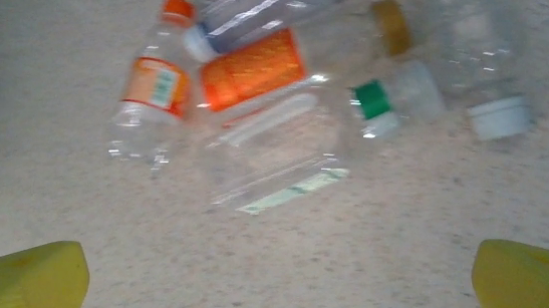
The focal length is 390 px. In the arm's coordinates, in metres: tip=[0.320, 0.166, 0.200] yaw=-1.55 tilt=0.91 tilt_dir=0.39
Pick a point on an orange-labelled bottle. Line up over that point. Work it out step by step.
Orange-labelled bottle: at (251, 68)
Spot straight below the gripper: (401, 262)
Gap right in the picture ≈ -0.076 m
Gap up in the picture ≈ 0.129 m
Picture right, in the arm's axes = (cos(yaw), sin(yaw)) = (cos(-1.55), sin(-1.55)) = (0.021, -1.000)
Picture up, in the arm's axes = (-sin(yaw), cos(yaw)) = (1.000, 0.021)
Move = gap right × picture right + gap up × picture up = -0.076 × (0.021, -1.000) + 0.129 × (1.000, 0.021) = (0.127, 0.079) m
Target = tip + move = (0.320, 0.166) + (0.127, 0.079) = (0.447, 0.245) m
Distance to move = √(0.127² + 0.079²) = 0.150 m
Lined up already (within 0.02 m)? 0.150 ≥ 0.02, so no
